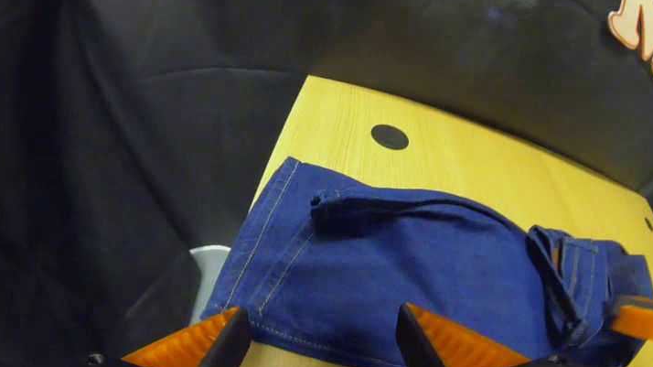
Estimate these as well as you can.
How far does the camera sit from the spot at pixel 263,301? 7.9 inches.
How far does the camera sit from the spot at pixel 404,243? 9.7 inches.
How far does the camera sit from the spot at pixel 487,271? 9.6 inches.
